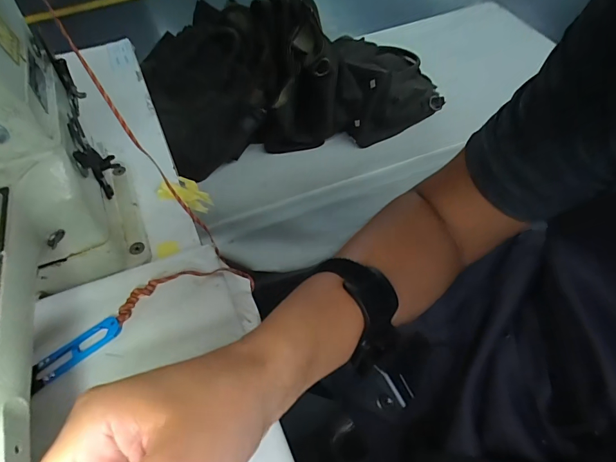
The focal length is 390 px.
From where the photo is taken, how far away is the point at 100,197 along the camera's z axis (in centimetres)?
35.9

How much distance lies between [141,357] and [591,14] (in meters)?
0.399

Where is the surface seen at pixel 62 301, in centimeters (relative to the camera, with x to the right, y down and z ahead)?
(-22.6, 6.5, 34.3)

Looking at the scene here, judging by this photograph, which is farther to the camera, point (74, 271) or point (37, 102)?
point (74, 271)

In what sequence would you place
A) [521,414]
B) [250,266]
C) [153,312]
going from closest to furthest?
[153,312] < [521,414] < [250,266]

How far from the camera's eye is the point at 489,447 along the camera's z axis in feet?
1.236

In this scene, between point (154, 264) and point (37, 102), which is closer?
point (37, 102)

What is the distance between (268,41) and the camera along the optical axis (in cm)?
64.7

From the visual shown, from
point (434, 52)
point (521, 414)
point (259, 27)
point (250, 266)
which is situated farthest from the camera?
point (434, 52)

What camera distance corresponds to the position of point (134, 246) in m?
0.395

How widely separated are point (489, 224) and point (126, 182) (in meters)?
0.388

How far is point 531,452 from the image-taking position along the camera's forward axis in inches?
14.45

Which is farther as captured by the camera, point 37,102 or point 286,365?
point 37,102

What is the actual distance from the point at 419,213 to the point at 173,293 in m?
0.230

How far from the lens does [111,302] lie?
34.4 cm

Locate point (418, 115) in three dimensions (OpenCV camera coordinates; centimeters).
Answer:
(22.6, -23.9, 81.1)

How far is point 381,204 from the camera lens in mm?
840

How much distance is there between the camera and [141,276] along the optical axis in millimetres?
357

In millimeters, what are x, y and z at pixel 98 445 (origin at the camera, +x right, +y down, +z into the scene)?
(-88, 90, 159)

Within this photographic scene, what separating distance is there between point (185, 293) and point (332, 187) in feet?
1.473

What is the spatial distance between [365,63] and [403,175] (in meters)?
0.249

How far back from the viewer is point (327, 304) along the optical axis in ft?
0.807

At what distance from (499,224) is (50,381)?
38.6cm
